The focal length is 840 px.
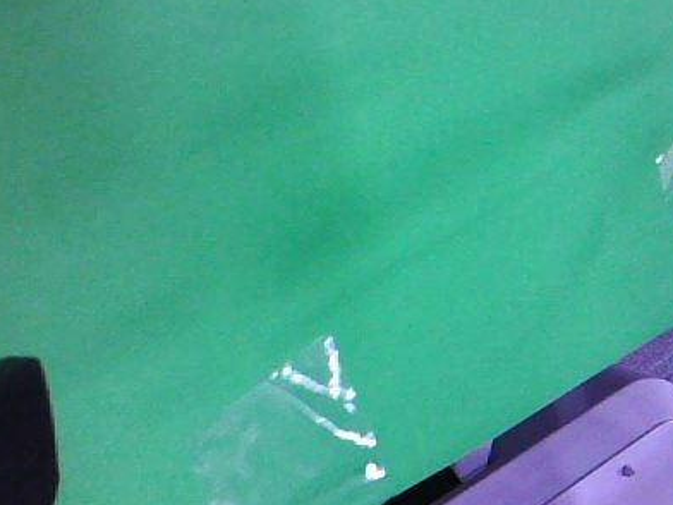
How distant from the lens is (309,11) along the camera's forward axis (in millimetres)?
228

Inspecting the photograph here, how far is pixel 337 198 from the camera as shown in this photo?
24.1cm

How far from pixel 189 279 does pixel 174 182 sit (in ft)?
0.084

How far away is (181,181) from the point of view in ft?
0.725

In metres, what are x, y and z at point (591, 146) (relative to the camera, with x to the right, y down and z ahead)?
(0.086, -0.036, 0.281)

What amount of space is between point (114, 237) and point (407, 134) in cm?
8.8

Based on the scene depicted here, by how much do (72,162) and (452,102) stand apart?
0.362 ft

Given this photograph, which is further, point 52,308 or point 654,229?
point 654,229

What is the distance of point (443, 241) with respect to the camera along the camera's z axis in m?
0.260

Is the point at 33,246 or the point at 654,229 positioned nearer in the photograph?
the point at 33,246

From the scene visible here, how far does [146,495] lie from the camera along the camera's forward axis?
0.230 metres

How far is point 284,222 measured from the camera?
235 mm

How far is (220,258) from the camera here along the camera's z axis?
0.229m

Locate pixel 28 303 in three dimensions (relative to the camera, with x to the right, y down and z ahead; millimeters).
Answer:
(-73, 12, 210)

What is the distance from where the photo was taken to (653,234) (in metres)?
0.299

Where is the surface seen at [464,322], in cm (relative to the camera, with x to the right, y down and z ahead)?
(4.0, 2.2, 26.7)

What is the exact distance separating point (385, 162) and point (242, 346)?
0.216 ft

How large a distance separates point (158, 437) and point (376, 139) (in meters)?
0.100

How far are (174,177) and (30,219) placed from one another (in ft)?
0.116

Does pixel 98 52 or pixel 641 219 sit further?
pixel 641 219

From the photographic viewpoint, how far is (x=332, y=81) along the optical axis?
0.234 meters
